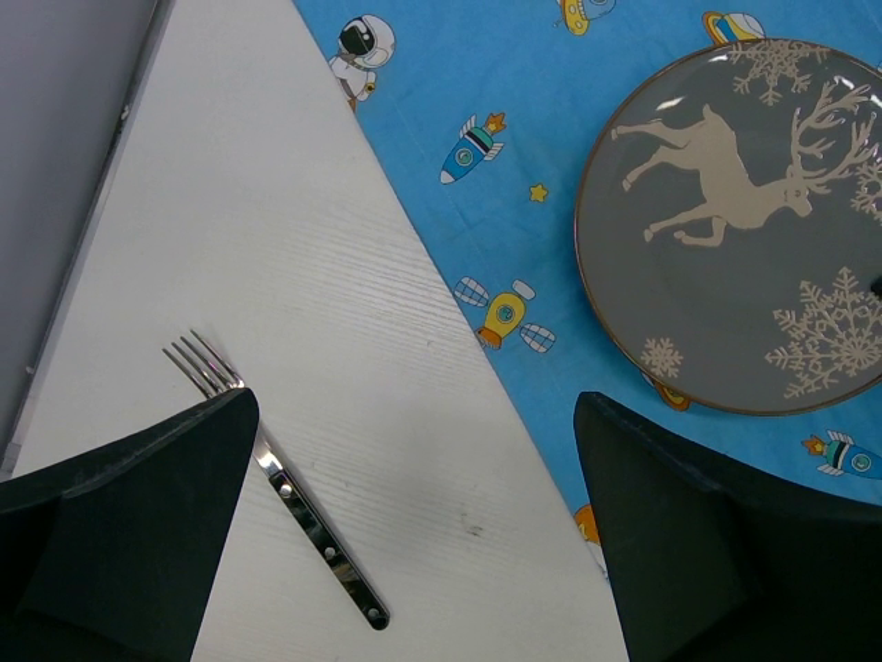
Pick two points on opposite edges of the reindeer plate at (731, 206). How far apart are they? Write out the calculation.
Actual size ≈ 22.1 cm
Edges: (729, 44), (729, 408)
Apparent size = 408 - 44 = 364 px
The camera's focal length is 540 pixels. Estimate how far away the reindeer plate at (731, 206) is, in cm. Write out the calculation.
Depth = focal length · actual size / apparent size = 540 · 22.1 / 364 = 32.8 cm
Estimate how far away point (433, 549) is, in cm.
33.2
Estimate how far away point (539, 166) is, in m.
0.34
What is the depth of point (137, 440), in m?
0.10
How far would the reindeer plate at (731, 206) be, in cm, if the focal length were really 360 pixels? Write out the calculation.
Depth = focal length · actual size / apparent size = 360 · 22.1 / 364 = 21.9 cm
